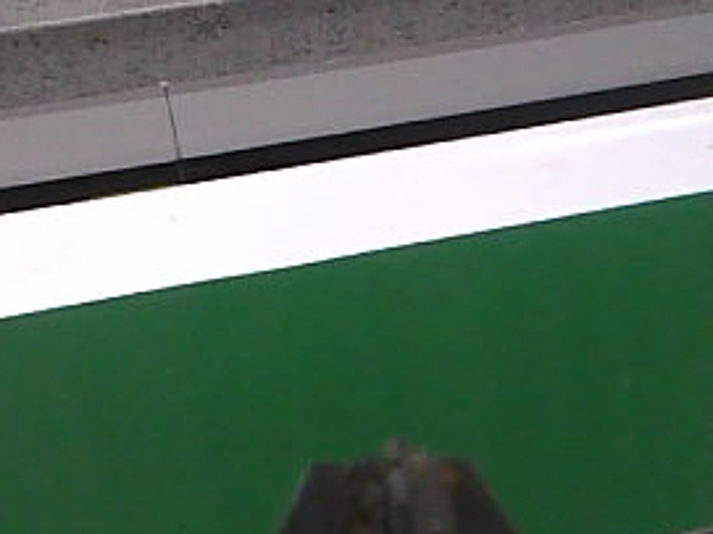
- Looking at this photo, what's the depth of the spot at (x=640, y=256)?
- about 450 mm
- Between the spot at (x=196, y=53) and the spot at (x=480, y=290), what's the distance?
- about 211 mm
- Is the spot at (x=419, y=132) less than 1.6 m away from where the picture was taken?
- yes
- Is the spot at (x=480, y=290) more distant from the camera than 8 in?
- yes
